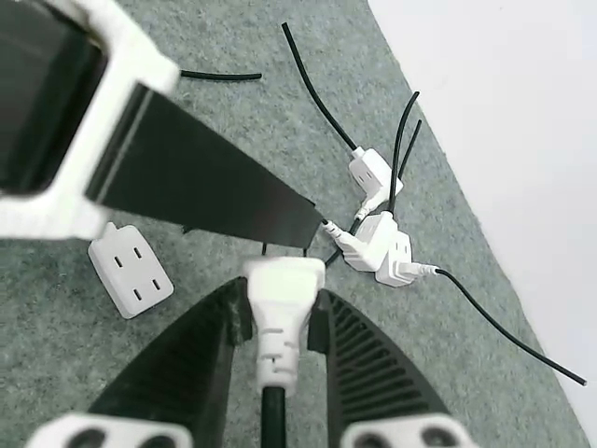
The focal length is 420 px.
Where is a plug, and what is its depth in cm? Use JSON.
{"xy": [281, 281], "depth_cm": 13.1}
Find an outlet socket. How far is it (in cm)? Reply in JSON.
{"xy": [131, 271], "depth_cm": 26.1}
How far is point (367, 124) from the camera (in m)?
0.46
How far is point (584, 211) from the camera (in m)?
0.46
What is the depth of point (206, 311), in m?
0.12
